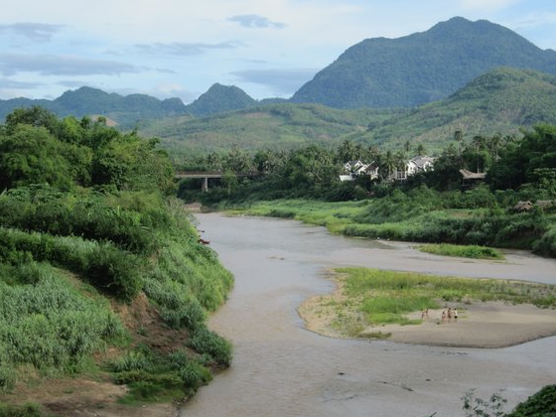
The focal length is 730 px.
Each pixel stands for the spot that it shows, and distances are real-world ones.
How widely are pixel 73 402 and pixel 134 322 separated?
281 inches

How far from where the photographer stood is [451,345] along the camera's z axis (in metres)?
30.3

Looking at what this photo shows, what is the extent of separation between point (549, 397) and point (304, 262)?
4807 cm

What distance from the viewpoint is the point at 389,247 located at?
73376 mm

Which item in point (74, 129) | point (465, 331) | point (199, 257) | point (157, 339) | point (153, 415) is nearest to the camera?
point (153, 415)

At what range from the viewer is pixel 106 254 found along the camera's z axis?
28048mm

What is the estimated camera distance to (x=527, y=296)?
41626mm

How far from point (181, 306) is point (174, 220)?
21500 mm

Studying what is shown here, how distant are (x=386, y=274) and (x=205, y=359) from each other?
25.2 meters

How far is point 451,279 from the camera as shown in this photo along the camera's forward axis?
157 feet

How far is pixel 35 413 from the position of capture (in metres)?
18.4

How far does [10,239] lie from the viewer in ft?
89.4

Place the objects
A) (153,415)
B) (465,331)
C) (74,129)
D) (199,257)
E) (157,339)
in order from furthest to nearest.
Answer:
(74,129) → (199,257) → (465,331) → (157,339) → (153,415)

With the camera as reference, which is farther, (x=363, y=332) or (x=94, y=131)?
(x=94, y=131)

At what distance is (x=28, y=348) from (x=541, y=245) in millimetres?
54250

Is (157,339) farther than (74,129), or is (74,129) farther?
(74,129)

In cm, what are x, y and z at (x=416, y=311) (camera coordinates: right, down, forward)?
(711, 527, 3736)

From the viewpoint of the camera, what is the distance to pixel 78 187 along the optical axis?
58641mm

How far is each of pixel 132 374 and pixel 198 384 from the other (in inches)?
93.9

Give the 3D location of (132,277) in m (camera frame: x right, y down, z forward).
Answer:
(-5.49, 2.60, 27.47)

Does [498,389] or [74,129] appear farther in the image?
[74,129]

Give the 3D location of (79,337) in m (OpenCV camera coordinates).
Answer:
(-6.18, 4.01, 22.74)

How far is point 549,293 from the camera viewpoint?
142ft
